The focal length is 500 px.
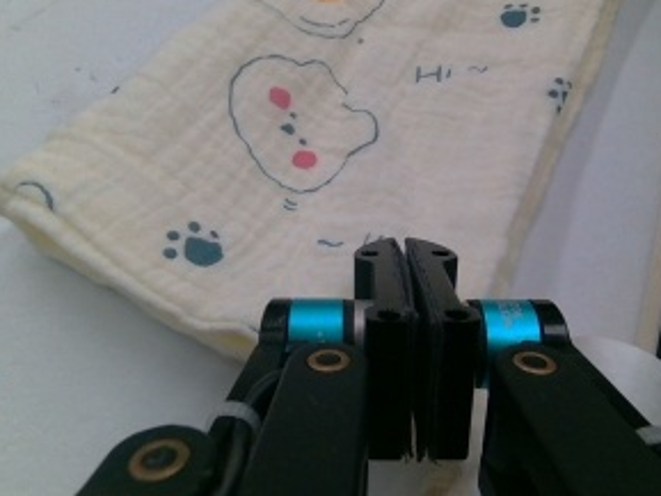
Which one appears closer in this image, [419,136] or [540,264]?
[540,264]

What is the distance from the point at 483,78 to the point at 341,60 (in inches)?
2.17

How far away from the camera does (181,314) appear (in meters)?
0.115

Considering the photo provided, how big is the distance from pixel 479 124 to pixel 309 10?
84 millimetres

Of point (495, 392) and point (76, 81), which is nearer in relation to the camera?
point (495, 392)

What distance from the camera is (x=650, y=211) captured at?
15.6 centimetres

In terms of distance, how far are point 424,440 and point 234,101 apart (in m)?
0.129

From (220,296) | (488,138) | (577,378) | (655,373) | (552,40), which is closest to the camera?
(577,378)

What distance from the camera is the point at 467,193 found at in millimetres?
158

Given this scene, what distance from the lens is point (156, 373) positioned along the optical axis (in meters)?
0.130

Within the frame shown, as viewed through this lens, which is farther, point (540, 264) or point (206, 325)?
point (540, 264)

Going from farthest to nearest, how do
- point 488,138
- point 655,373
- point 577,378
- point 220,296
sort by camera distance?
1. point 488,138
2. point 220,296
3. point 655,373
4. point 577,378

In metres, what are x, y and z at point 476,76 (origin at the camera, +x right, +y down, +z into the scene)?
(0.057, -0.066, 0.190)

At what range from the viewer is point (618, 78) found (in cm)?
19.4

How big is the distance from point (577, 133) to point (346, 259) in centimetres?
10.3

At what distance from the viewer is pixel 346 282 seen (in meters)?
0.132

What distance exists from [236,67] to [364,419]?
14.9cm

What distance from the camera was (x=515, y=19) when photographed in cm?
20.9

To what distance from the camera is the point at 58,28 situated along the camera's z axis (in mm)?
225

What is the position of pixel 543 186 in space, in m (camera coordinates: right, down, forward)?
(0.070, -0.020, 0.161)

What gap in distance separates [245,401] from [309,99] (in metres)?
0.134

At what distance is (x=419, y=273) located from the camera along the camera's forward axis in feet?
0.308

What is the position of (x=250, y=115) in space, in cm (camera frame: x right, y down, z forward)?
(-2.7, -4.5, 17.1)
